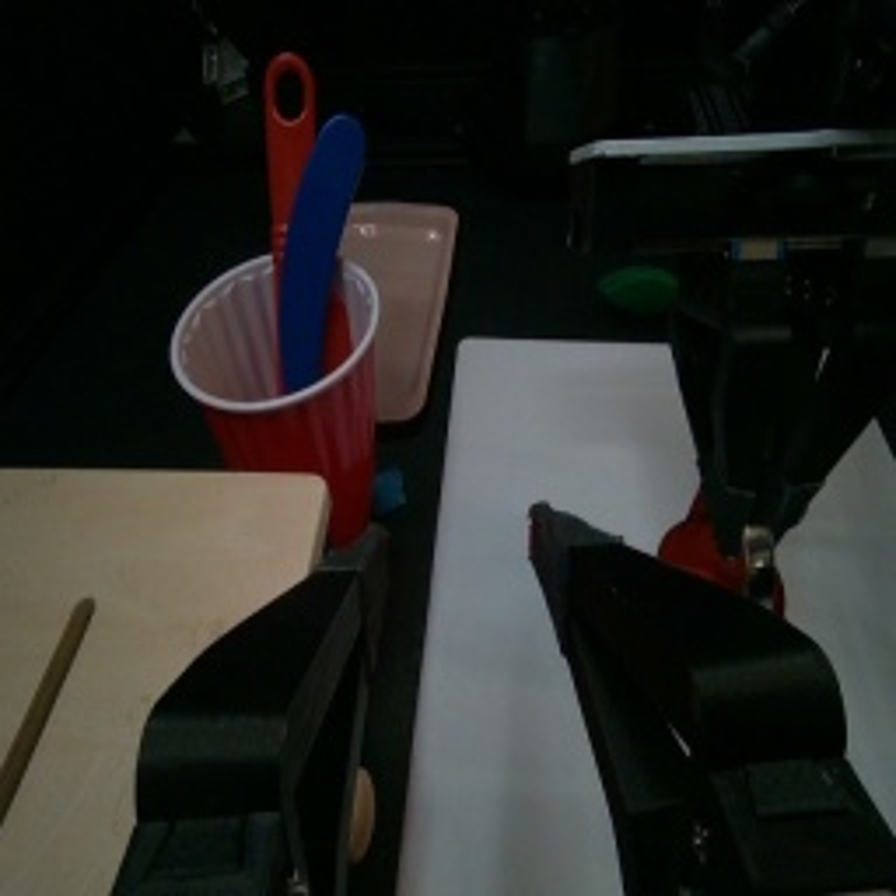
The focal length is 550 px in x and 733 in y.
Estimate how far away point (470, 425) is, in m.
0.351
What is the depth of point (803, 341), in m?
0.175
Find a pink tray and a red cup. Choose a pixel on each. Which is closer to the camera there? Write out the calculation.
Pink tray: at (407, 246), depth ≈ 47.3 cm
Red cup: at (225, 355), depth ≈ 27.9 cm
Compare the depths: 27.9 < 47.3
Closer to the camera: red cup
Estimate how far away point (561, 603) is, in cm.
12.7
